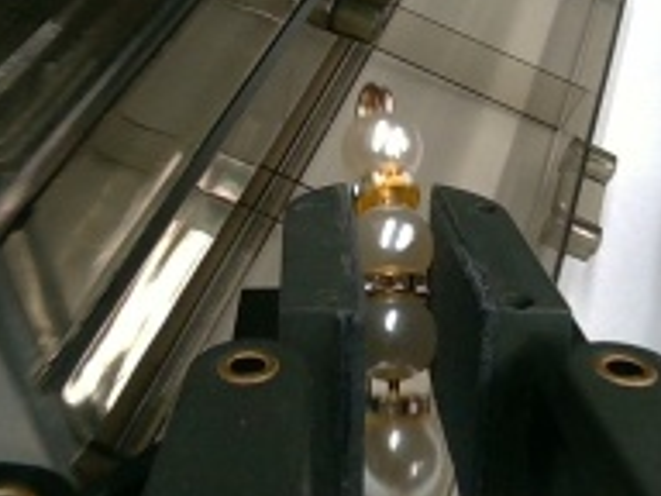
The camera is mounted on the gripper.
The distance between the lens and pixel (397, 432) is 0.094 metres.
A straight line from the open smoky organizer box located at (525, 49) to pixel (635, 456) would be 0.195 metres long.
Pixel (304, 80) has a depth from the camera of 0.163 metres.
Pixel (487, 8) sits 0.242 metres from the camera.
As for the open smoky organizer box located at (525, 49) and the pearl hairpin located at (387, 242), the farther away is the open smoky organizer box.
